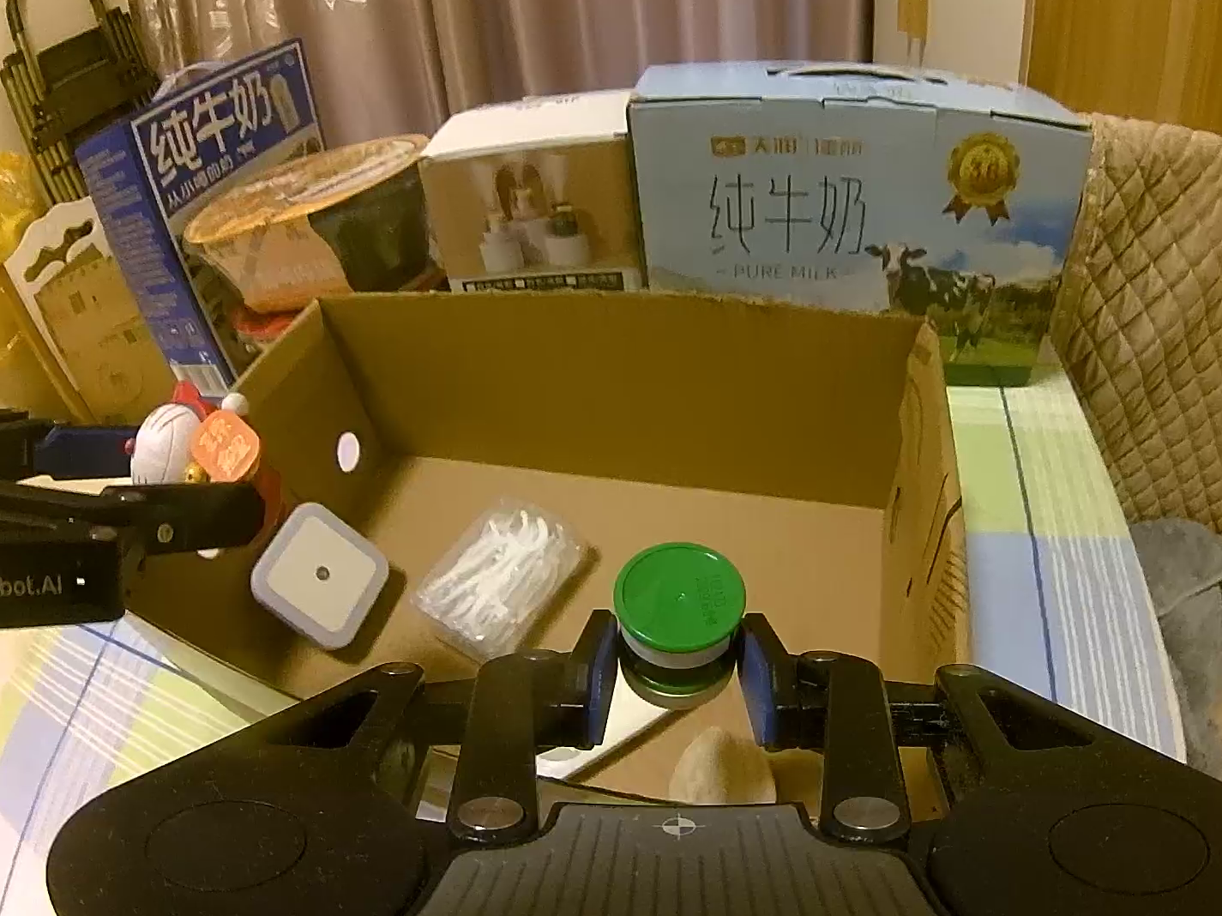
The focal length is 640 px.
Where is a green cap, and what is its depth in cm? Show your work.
Position in the image: (681, 599)
Edge pixels: (614, 598), (744, 598)
Size in pixels = 744 − 614 = 130 px
True size ≈ 2.6 cm
Distance = focal length × true size / size in pixels = 640 × 2.6 / 130 = 12.8 cm
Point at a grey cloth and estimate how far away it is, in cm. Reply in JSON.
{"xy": [1200, 579], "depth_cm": 49.7}
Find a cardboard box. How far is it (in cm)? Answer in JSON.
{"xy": [824, 184], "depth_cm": 32.4}
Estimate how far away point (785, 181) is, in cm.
32.5
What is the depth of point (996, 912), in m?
0.040
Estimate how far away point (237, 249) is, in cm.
33.2
